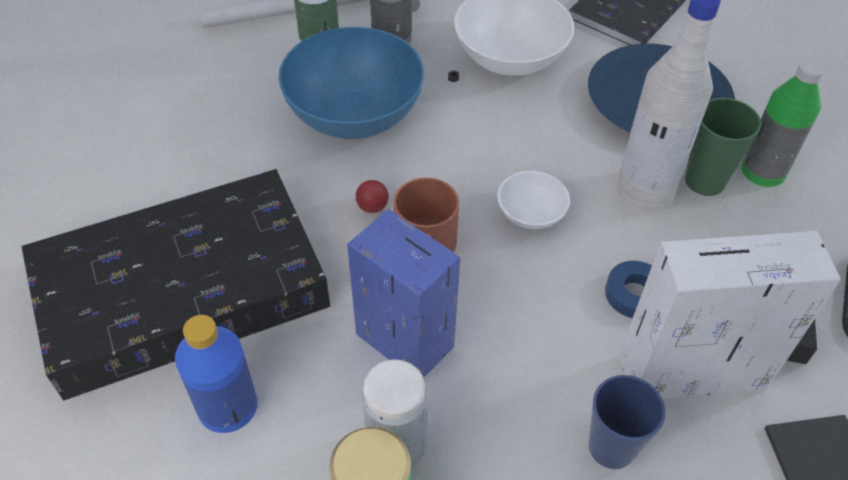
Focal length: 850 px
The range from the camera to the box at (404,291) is 82.9 cm.
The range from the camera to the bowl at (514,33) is 131.7 cm.
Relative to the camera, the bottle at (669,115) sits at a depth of 97.4 cm.
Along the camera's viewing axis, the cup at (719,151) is 104.8 cm out.
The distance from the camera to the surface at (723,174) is 108.4 cm.
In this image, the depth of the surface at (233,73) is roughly 126.4 cm.
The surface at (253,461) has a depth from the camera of 88.8 cm.
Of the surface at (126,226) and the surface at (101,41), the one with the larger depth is the surface at (101,41).
